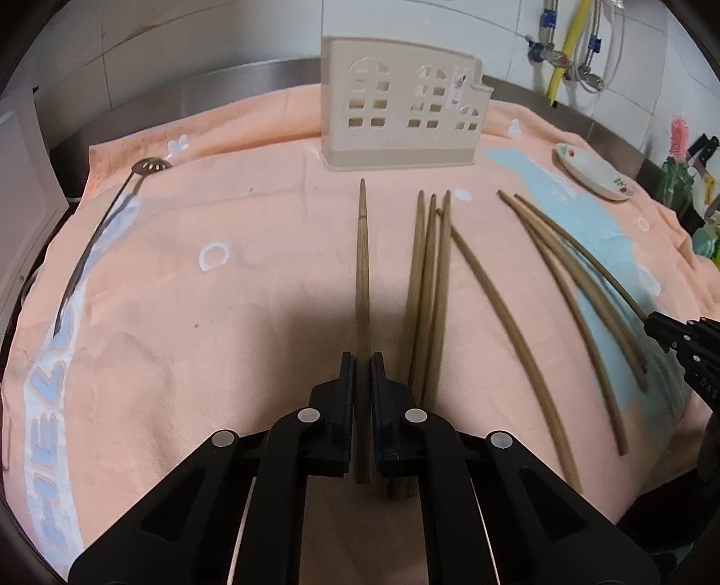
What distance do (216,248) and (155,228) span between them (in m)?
0.07

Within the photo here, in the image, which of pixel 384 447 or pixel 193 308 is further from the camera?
pixel 193 308

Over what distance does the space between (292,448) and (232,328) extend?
102mm

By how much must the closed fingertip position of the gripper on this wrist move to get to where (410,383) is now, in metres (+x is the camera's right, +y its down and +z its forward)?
(0.024, 0.012, 0.004)

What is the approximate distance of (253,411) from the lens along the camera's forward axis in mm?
118

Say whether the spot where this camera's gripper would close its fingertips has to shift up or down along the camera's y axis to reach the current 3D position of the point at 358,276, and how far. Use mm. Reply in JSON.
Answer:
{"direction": "up", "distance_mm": 44}

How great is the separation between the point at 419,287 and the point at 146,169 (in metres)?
0.33

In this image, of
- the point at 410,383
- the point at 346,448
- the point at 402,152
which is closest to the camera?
the point at 346,448

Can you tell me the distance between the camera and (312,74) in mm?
279

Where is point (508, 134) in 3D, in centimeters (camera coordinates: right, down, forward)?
(26.8, -28.8, 40.0)

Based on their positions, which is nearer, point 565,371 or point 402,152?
point 565,371

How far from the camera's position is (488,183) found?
28.1 centimetres

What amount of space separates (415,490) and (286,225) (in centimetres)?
19.2

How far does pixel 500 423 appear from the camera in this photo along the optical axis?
12.0 cm

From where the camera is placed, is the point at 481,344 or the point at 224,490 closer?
the point at 224,490

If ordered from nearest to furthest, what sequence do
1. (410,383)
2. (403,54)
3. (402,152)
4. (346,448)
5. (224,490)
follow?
(224,490) < (346,448) < (410,383) < (403,54) < (402,152)

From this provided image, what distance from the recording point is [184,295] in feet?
0.51

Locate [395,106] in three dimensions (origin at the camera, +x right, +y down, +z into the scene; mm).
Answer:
(32, -179, 225)

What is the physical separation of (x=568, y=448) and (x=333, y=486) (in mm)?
130

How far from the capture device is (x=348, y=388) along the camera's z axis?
94 mm

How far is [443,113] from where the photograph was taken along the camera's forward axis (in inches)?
9.49

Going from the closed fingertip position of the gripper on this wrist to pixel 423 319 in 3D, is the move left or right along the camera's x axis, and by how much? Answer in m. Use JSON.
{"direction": "right", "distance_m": 0.035}

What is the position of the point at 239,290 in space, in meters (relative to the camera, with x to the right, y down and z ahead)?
(-0.077, 0.000, 0.162)

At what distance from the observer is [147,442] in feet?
0.31

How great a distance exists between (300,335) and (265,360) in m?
0.02

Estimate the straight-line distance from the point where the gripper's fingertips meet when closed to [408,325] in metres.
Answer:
0.04

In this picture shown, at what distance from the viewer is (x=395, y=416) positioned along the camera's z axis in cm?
7.8
